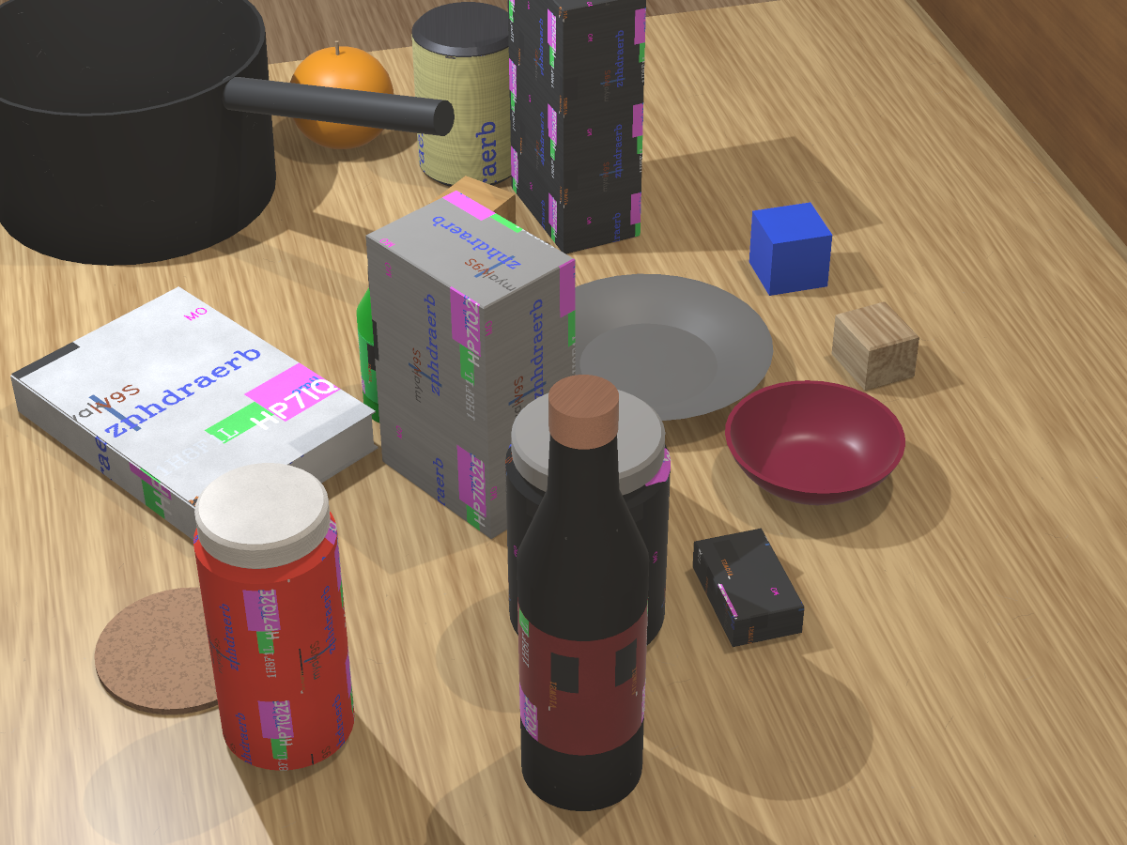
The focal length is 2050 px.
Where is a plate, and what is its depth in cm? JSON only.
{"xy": [671, 342], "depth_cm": 128.0}
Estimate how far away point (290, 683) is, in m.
0.965
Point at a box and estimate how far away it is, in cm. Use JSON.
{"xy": [748, 587], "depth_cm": 108.2}
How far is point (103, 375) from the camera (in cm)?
121.6
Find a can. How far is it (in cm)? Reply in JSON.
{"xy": [473, 85], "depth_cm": 137.4}
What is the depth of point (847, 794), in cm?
99.7
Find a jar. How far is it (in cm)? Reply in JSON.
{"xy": [274, 615], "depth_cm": 93.7}
